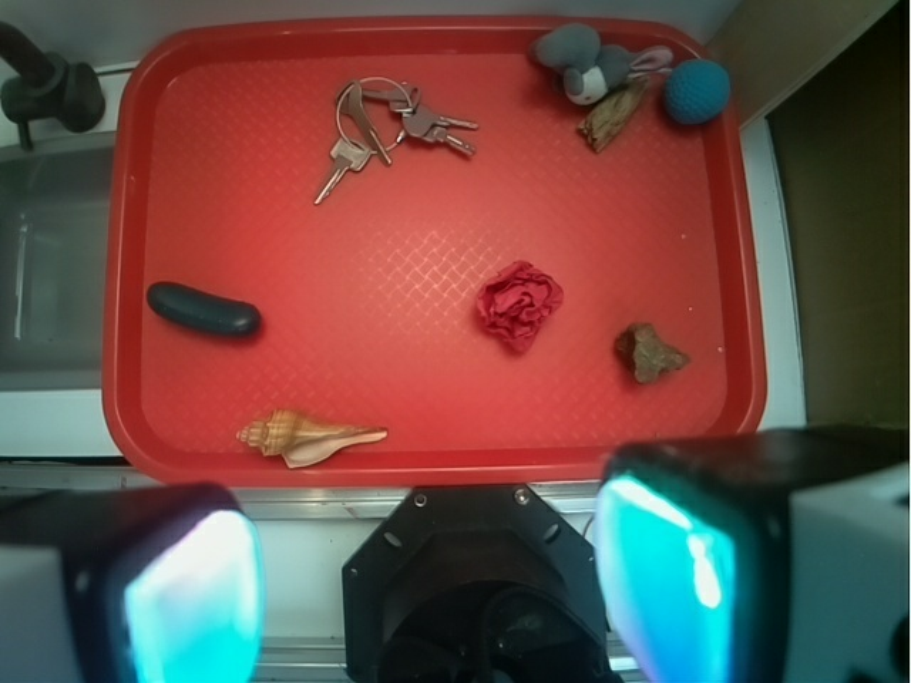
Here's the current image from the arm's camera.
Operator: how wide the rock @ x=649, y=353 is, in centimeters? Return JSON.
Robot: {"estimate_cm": 2.5}
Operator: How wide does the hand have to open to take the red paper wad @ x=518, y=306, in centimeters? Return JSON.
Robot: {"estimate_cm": 4.2}
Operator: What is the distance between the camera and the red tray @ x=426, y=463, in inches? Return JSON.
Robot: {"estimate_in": 11.0}
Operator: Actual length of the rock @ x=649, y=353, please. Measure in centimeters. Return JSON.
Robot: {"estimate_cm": 3.6}
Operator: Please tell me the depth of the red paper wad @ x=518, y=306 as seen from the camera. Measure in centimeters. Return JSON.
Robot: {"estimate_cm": 26.7}
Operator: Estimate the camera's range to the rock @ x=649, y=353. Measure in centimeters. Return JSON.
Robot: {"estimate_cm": 26.7}
